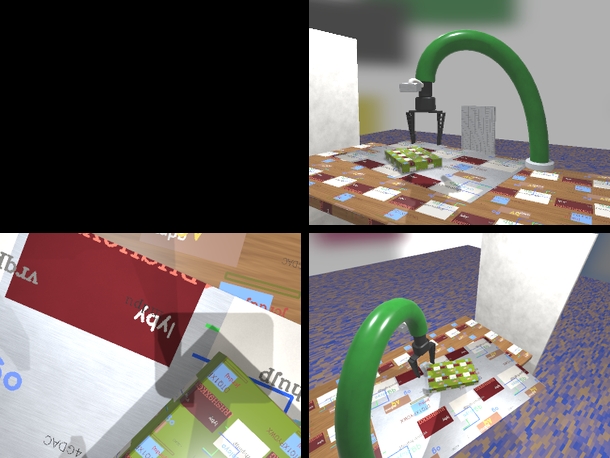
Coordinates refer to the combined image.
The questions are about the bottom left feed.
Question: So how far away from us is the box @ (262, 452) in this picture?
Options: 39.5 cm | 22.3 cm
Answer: 22.3 cm

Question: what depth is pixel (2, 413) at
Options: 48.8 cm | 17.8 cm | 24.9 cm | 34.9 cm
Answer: 24.9 cm

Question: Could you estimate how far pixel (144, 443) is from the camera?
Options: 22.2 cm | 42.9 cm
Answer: 22.2 cm

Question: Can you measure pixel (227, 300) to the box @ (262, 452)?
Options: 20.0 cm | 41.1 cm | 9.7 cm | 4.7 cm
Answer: 9.7 cm

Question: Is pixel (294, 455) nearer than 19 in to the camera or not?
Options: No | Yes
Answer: Yes

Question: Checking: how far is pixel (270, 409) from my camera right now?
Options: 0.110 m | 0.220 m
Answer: 0.220 m

